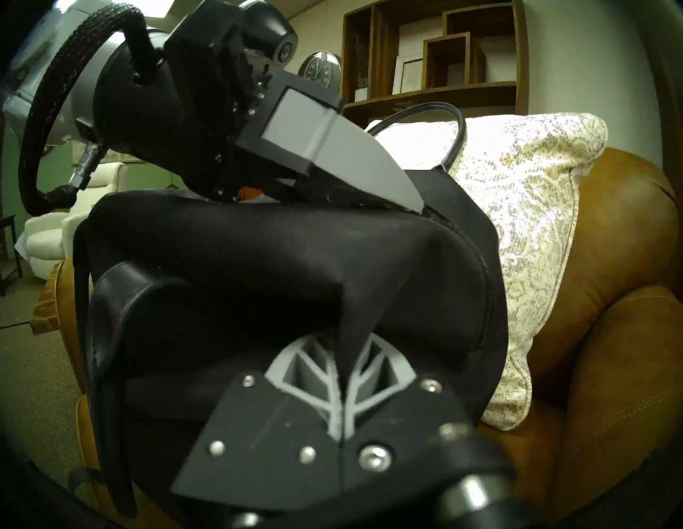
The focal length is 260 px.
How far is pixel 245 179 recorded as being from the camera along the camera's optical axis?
0.129 m

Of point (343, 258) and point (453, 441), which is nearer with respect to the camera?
point (453, 441)

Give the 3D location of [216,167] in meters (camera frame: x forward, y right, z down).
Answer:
(0.118, -0.058, -0.043)

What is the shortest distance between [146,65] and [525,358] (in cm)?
45.1

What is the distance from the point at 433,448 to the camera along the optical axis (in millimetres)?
52

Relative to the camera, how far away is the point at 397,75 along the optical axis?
162.8cm

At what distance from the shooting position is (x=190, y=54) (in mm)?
64

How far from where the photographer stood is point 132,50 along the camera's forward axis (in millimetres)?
78

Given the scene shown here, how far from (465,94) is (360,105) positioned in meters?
0.659

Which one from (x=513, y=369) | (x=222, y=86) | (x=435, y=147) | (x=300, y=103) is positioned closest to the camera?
(x=222, y=86)

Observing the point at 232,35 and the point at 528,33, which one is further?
the point at 528,33

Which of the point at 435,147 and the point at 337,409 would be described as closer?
the point at 337,409

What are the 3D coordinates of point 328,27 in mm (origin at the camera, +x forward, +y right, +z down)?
(1940, -83, -1960)

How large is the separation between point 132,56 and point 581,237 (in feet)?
1.851

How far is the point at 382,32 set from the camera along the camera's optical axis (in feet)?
4.805

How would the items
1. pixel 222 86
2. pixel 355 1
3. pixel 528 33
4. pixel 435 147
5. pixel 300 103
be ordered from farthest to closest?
1. pixel 355 1
2. pixel 528 33
3. pixel 435 147
4. pixel 300 103
5. pixel 222 86

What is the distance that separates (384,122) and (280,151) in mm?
417

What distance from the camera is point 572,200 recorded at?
0.278 m

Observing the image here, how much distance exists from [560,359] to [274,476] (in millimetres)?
501

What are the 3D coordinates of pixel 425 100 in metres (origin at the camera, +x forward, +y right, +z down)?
(1.369, 0.492, -0.887)

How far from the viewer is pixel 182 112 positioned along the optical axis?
0.311 feet

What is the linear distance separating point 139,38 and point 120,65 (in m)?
0.029

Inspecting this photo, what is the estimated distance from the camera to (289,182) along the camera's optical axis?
0.120 metres
